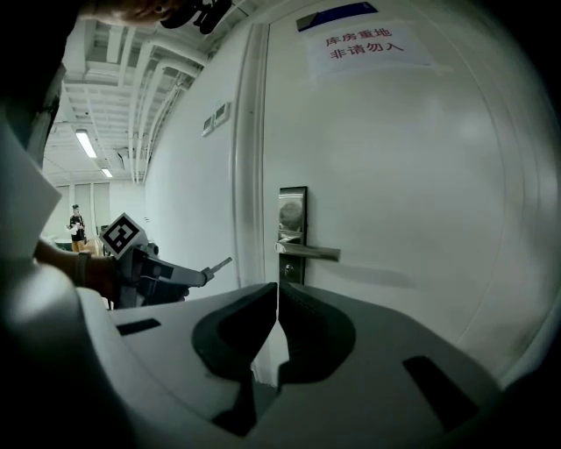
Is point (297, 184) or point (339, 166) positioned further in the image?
point (297, 184)

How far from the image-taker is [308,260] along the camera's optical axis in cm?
28.9

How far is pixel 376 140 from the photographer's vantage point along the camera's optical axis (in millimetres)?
187

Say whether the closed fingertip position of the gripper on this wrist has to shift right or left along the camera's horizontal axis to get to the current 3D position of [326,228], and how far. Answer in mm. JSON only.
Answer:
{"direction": "right", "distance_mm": 101}

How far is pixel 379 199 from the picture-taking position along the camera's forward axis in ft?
0.651

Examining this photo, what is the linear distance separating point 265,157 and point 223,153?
0.202 metres

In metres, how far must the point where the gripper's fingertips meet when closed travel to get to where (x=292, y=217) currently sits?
0.198

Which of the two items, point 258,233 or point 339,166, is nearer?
point 339,166

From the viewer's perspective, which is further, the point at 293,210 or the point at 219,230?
the point at 219,230

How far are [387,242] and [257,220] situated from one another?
30.6 centimetres

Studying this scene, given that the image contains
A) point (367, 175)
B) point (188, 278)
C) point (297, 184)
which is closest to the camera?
point (188, 278)

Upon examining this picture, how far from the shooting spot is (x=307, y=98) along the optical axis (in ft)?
0.814

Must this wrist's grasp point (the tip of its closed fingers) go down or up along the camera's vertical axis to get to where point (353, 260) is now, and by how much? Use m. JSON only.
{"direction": "down", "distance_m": 0.026}

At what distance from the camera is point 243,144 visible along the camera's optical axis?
1.148 ft

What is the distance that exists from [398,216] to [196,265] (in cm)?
87.7

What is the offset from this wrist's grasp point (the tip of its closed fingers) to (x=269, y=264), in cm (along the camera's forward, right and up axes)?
(25.1, -2.3, -7.3)

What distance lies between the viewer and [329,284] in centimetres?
26.3

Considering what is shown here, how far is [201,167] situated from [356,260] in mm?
686

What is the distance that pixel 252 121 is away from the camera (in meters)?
0.337

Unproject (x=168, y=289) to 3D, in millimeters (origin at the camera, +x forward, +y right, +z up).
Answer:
(160, -178, -113)

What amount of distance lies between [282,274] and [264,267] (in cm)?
7.2

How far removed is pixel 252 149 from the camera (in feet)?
1.139

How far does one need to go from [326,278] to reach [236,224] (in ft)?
0.923

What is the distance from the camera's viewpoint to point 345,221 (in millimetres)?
237

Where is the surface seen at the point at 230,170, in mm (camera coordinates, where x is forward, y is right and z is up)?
(374, -151, 147)

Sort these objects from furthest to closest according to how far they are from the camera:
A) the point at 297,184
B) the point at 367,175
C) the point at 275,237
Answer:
1. the point at 275,237
2. the point at 297,184
3. the point at 367,175

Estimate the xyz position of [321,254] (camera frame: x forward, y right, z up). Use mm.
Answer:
(208, 67, -58)
